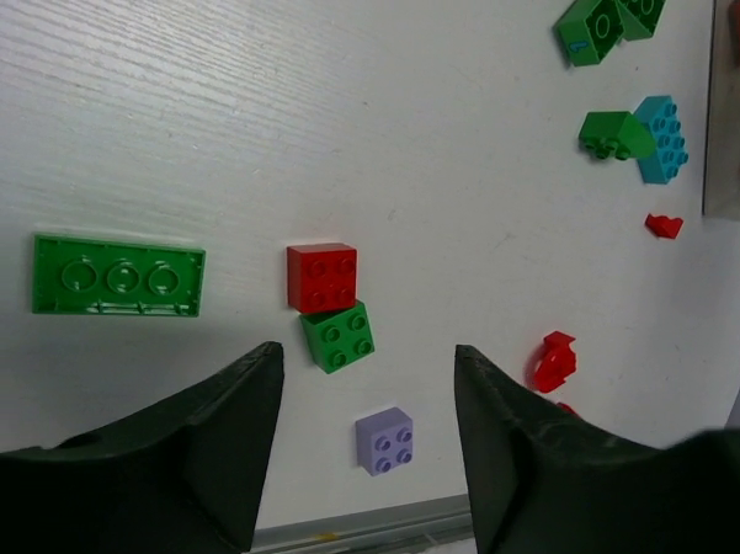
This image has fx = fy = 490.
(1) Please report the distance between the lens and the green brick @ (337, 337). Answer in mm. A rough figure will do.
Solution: About 257 millimetres
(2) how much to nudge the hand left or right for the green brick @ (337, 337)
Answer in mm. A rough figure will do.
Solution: 20 millimetres to the left
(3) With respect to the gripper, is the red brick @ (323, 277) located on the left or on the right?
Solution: Left
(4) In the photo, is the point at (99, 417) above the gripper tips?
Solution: No
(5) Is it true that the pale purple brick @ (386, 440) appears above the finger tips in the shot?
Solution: No
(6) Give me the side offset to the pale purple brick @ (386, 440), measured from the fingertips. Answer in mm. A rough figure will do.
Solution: 6 millimetres to the right
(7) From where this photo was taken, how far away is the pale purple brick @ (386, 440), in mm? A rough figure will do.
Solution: About 296 millimetres
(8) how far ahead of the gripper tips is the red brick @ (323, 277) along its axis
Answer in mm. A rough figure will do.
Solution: About 80 millimetres
